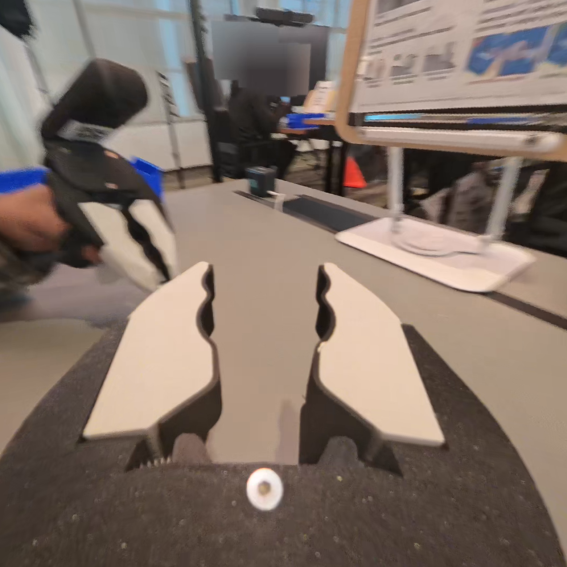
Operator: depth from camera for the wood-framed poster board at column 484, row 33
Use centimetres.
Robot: 30.8 centimetres.
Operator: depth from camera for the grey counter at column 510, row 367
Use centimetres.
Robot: 25.6 centimetres.
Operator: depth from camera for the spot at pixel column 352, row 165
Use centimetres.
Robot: 376.4 centimetres.
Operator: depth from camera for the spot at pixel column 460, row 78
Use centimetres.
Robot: 32.9 centimetres.
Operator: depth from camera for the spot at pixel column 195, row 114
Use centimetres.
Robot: 491.0 centimetres.
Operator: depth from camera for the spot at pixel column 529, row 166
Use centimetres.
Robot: 100.3 centimetres.
